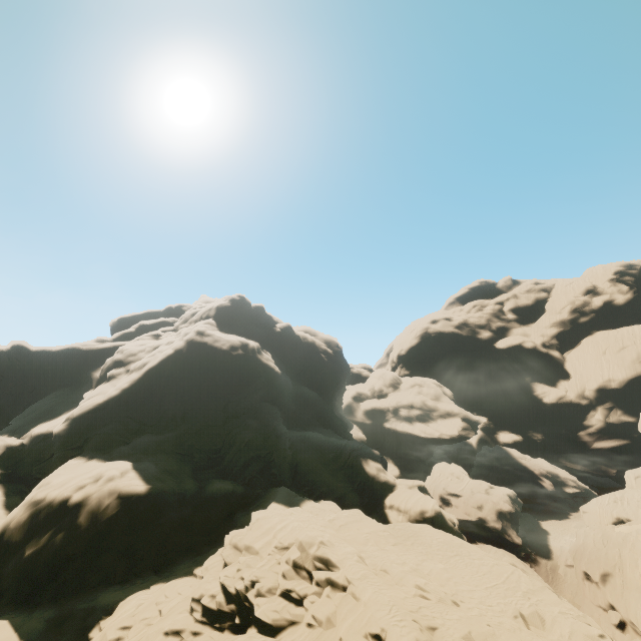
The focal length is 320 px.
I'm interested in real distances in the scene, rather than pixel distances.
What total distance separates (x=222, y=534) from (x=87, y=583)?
961cm

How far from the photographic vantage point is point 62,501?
23406 mm

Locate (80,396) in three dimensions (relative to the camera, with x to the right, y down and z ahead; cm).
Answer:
(-2982, 940, 3984)

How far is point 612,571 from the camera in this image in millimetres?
35875

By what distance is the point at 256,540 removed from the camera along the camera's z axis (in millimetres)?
21109

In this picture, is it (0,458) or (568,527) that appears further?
(568,527)

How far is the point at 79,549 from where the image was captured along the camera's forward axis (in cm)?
2136

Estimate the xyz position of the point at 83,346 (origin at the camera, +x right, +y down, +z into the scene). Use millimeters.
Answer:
(-33835, 3648, 45781)

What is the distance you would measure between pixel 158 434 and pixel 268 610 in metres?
24.1

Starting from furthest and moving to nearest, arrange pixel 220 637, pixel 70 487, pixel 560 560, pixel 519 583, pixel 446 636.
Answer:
pixel 560 560 → pixel 70 487 → pixel 519 583 → pixel 220 637 → pixel 446 636

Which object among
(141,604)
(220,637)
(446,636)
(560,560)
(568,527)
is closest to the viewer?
(446,636)

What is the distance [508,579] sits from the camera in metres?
22.4

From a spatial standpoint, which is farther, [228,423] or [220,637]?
[228,423]

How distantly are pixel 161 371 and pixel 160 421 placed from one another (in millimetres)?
5849

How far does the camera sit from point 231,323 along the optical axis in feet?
176

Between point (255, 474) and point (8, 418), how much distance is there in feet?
117

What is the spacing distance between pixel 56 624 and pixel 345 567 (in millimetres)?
17050

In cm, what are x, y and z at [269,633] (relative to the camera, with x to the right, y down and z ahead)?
(-244, 1512, 1548)

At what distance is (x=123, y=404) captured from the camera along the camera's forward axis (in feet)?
116

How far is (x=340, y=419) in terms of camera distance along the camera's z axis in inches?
2405

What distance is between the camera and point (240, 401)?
40688mm

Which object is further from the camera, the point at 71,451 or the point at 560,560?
the point at 560,560

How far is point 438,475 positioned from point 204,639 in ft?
175
